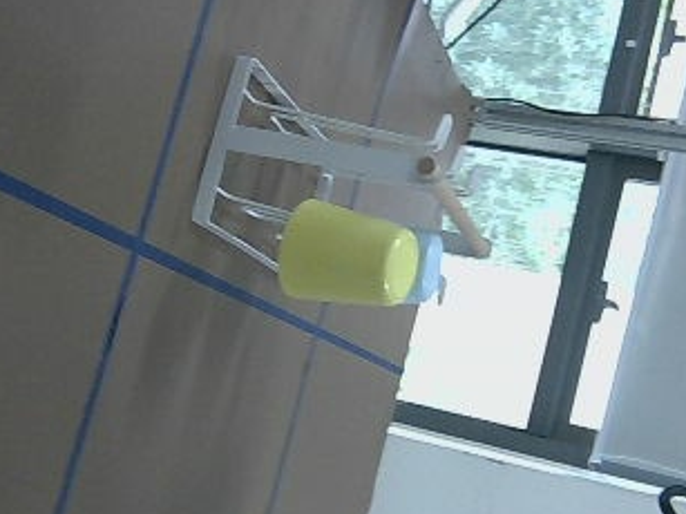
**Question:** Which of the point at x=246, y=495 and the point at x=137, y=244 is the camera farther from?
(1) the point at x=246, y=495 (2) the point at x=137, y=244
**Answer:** 1

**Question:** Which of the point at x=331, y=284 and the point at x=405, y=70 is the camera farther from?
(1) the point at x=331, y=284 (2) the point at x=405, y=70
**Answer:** 2

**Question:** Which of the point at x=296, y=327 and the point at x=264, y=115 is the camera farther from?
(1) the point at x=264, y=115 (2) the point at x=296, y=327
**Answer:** 2

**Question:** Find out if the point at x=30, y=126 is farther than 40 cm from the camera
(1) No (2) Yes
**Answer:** 2

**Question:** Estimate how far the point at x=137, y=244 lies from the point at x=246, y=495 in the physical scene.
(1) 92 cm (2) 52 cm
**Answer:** 2

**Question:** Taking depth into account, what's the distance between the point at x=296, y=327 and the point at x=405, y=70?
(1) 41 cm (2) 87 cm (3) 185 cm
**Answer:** 1

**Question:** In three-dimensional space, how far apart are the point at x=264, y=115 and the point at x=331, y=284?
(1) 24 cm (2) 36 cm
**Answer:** 1

